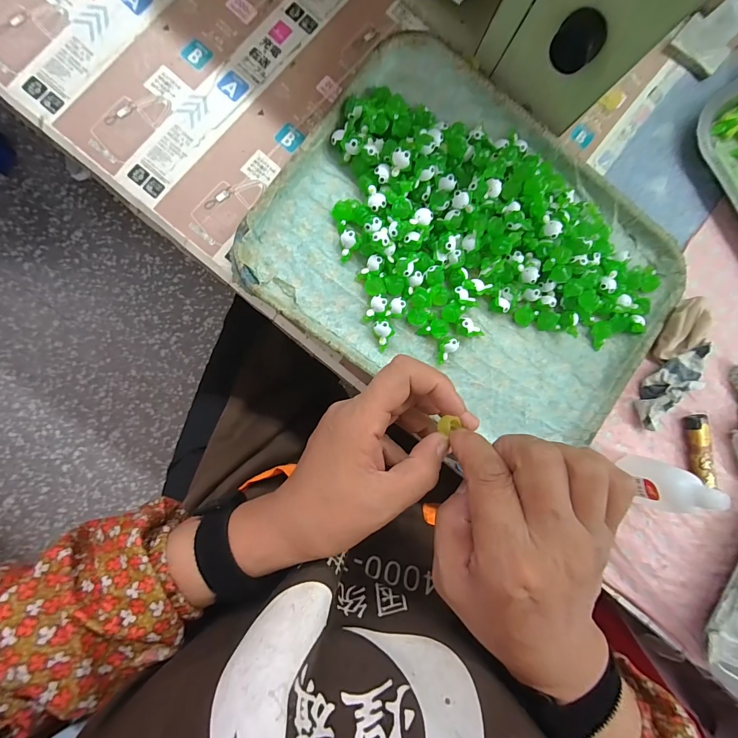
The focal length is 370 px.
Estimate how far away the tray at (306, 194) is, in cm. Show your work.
Edges: (304, 138), (629, 379)
Actual size ≈ 34.5 cm
Apparent size = √((629 − 304)² + (379 − 138)²) = 405 px
Distance from the camera = focal length × actual size / apparent size = 370 × 34.5 / 405 = 31.5 cm
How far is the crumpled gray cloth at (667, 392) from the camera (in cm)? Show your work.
Edges: (637, 416), (711, 347)
Actual size ≈ 9.4 cm
Apparent size = √((711 − 637)² + (416 − 347)²) = 101 px
Distance from the camera = focal length × actual size / apparent size = 370 × 9.4 / 101 = 34.4 cm
